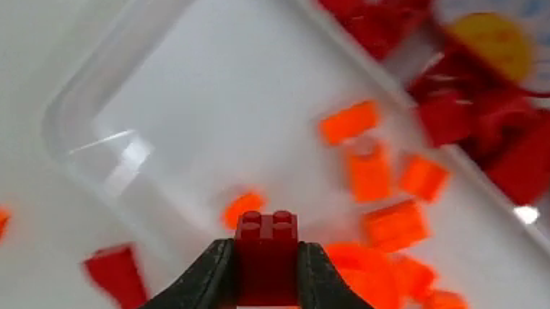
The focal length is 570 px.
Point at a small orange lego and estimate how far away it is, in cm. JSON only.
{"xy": [425, 179], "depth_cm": 23.5}
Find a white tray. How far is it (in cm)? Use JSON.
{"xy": [204, 96], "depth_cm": 23.9}
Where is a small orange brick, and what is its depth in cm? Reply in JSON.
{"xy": [351, 122], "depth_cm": 23.1}
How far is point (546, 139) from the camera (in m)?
0.197
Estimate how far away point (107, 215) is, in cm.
25.8
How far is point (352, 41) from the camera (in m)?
0.209
